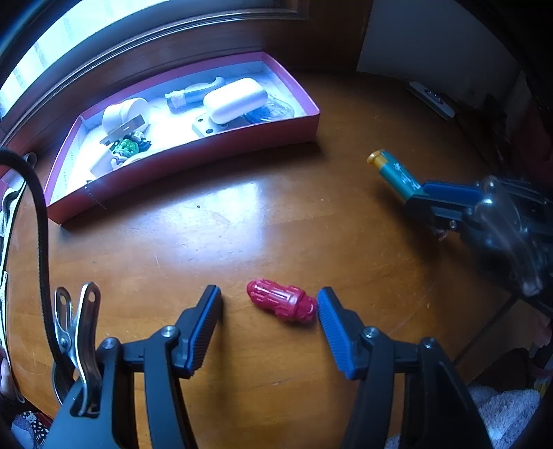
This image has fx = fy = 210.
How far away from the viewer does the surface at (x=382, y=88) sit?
Approximately 230 millimeters.
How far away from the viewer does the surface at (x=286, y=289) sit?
Approximately 109 millimeters.
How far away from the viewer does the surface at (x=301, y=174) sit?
Approximately 154 millimeters.
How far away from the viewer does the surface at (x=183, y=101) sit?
Approximately 183 millimeters.
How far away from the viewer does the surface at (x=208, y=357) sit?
Approximately 105 millimeters.
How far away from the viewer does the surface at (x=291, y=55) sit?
Approximately 211 millimeters.
